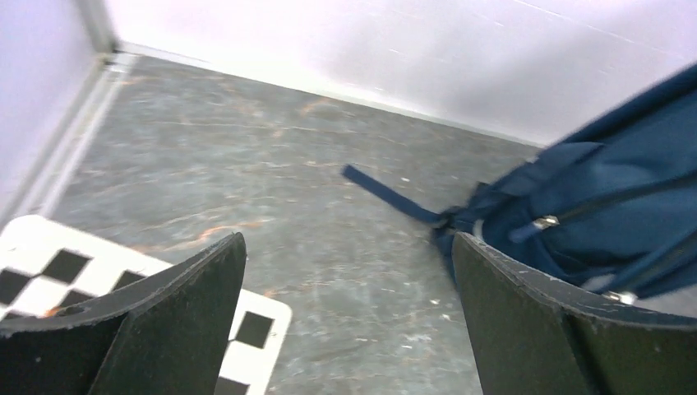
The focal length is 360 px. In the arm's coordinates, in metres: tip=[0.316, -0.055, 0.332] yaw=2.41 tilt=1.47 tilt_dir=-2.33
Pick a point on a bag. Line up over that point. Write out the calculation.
Bag: pixel (587, 214)
Where the gripper would land: (277, 362)
Error right in the picture ≈ 0.222 m
Error up in the picture ≈ 0.082 m
Picture right, in the arm's axes = (cos(yaw), sin(yaw)) = (cos(2.41), sin(2.41)) = (-0.744, 0.668)
Picture up, in the arm's axes = (-sin(yaw), cos(yaw)) = (-0.668, -0.744)
Move = error right * picture right + error up * picture up = 0.222 * (-0.744, 0.668) + 0.082 * (-0.668, -0.744) = (-0.220, 0.087) m
Goal = tip + move = (0.316, -0.055) + (-0.220, 0.087) = (0.096, 0.032) m
Length of the move = sqrt((-0.220)^2 + 0.087^2) = 0.237 m
Already lined up (within 0.02 m)? 0.237 >= 0.02, so no
